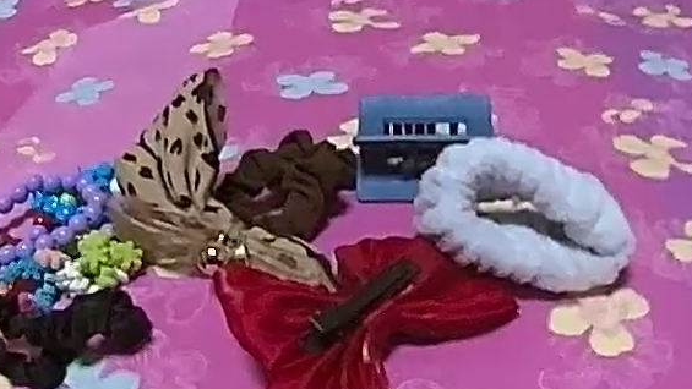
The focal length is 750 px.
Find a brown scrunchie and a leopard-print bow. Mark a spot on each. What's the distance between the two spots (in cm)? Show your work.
Brown scrunchie: pixel (293, 185), depth ≈ 31.1 cm
Leopard-print bow: pixel (183, 179), depth ≈ 29.3 cm
Difference across the image ≈ 4.3 cm
Depth difference = 31.1 − 29.3 = 1.8 cm
Straight-line distance = √(difference across the image² + depth difference²) = √(4.3² + 1.8²) = 4.7 cm
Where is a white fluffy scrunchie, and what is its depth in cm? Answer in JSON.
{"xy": [526, 215], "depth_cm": 27.7}
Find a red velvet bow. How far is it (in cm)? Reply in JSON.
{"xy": [354, 344], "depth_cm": 24.3}
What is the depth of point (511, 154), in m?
0.259
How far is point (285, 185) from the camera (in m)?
0.312
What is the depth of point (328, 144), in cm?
34.5
